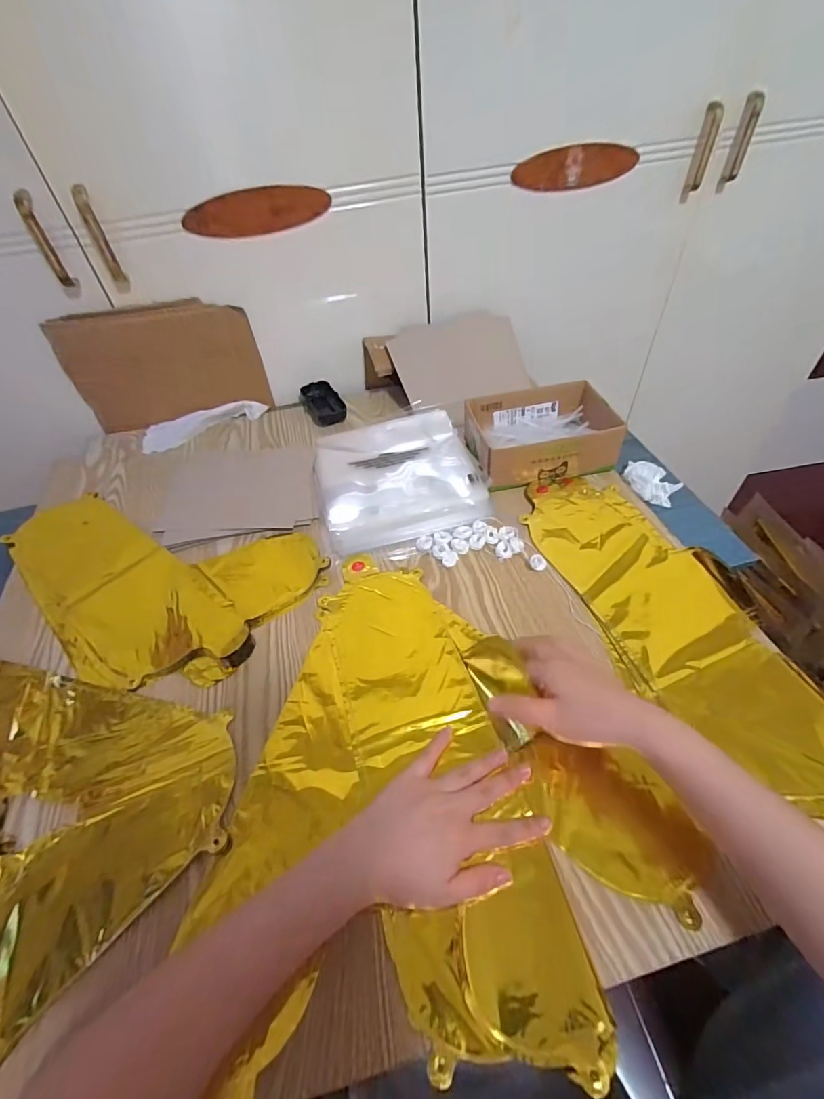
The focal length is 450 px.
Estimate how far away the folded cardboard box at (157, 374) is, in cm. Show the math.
Endpoints: (66, 375), (256, 341)
Real size ≈ 30.2 cm
Size in the image = √((256 - 66)² + (375 - 341)²) = 193 px
Depth = focal length · real size / size in the image = 450 · 30.2 / 193 = 70.4 cm
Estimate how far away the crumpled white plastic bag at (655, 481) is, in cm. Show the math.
Endpoints: (622, 472), (671, 505)
Real size ≈ 7.8 cm
Size in the image = √((671 - 622)² + (505 - 472)²) = 59 px
Depth = focal length · real size / size in the image = 450 · 7.8 / 59 = 59.5 cm
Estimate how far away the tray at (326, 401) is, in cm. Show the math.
Endpoints: (309, 383), (337, 424)
Real size ≈ 8.3 cm
Size in the image = √((337 - 309)² + (424 - 383)²) = 50 px
Depth = focal length · real size / size in the image = 450 · 8.3 / 50 = 74.7 cm
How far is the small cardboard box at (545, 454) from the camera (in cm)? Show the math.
Endpoints: (468, 449), (624, 421)
Real size ≈ 22.1 cm
Size in the image = √((624 - 468)² + (449 - 421)²) = 158 px
Depth = focal length · real size / size in the image = 450 · 22.1 / 158 = 62.9 cm
